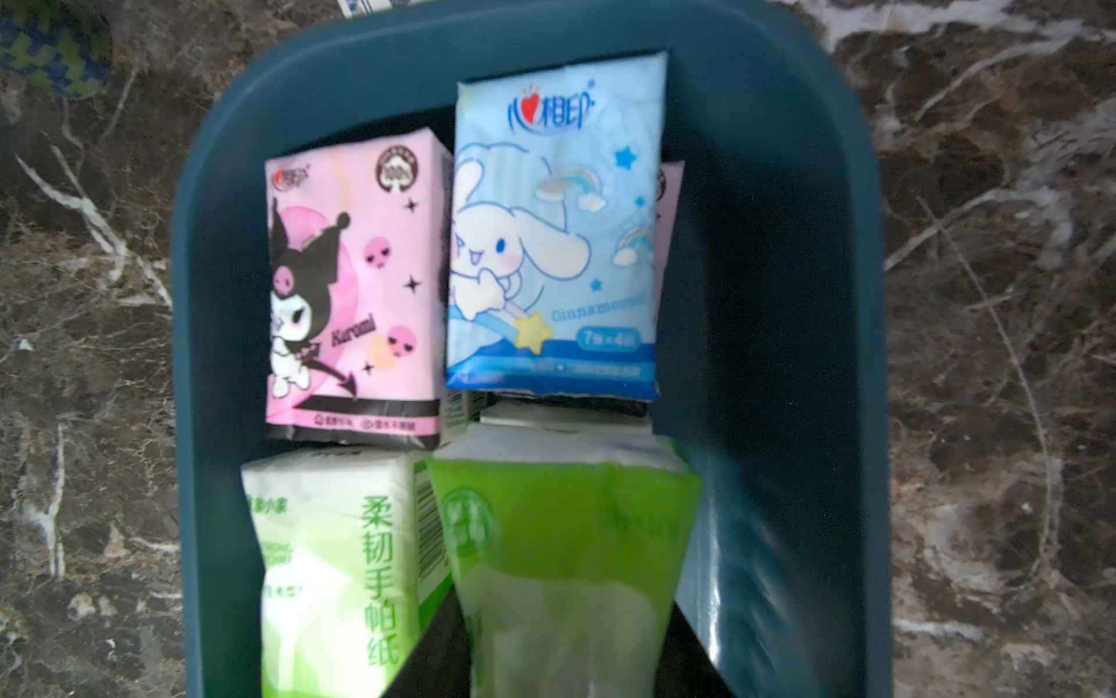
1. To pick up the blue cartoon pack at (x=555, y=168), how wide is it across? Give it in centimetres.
4.8 centimetres, roughly.
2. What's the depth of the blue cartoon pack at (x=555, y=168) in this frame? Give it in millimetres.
It's about 93 millimetres away.
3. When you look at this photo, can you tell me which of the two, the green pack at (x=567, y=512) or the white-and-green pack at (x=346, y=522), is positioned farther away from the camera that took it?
Probably the white-and-green pack.
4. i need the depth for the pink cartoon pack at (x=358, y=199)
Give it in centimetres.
The depth is 9.9 centimetres.
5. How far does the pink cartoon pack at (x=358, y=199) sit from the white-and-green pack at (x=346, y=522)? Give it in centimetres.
I get 7.7 centimetres.
